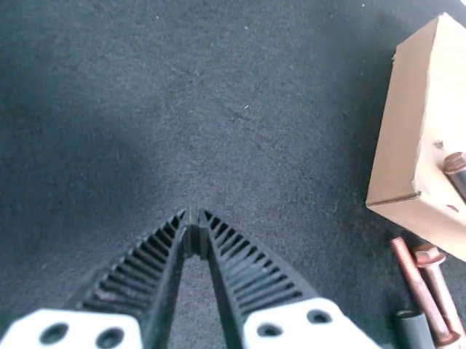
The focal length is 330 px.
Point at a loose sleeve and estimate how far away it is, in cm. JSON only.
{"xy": [414, 331], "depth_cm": 18.0}
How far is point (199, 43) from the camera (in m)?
0.20
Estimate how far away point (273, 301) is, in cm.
8.3
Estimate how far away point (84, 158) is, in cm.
16.1
